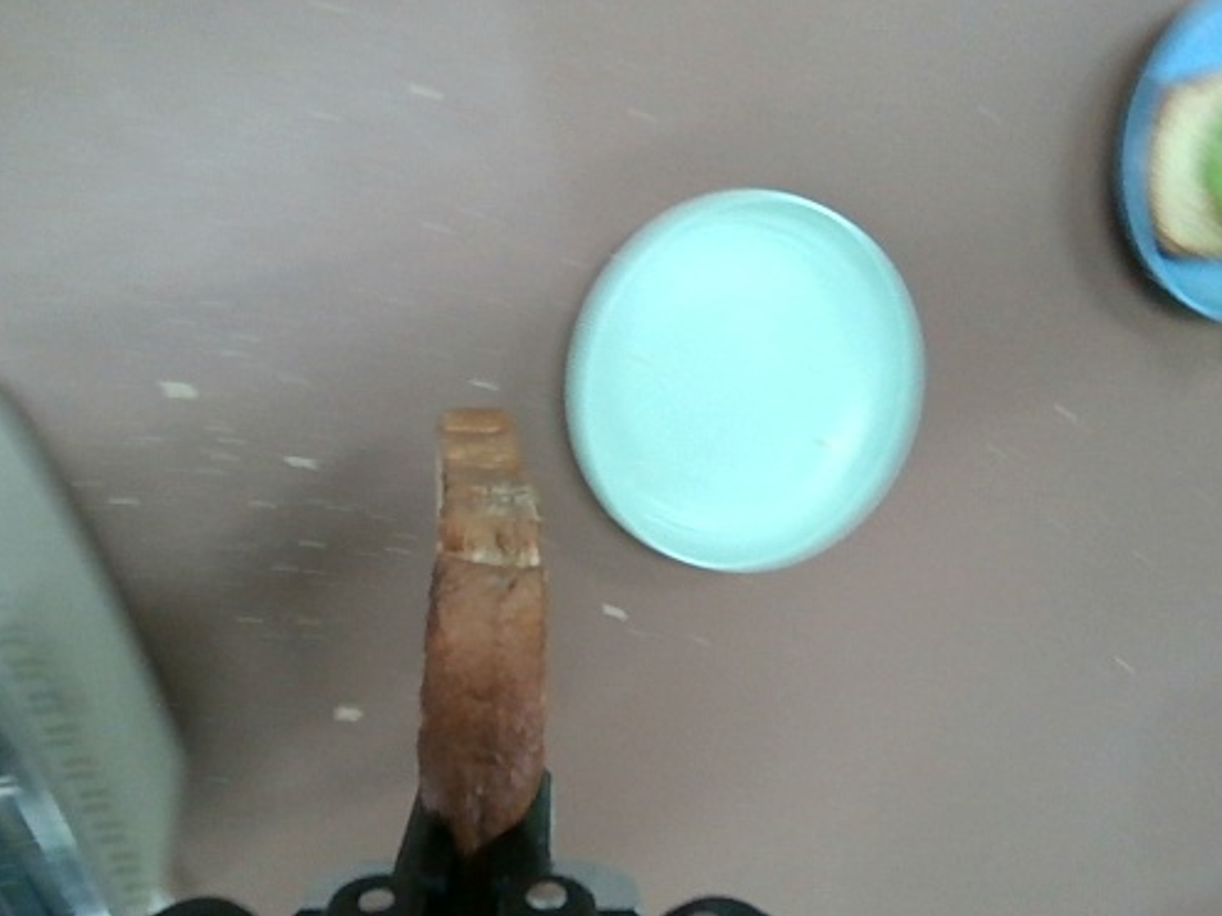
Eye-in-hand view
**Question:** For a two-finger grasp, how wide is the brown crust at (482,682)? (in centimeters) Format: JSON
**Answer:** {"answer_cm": 1.7}

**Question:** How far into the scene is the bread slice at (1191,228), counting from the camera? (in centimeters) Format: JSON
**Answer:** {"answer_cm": 54.5}

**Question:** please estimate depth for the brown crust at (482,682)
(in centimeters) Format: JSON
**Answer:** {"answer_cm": 13.4}

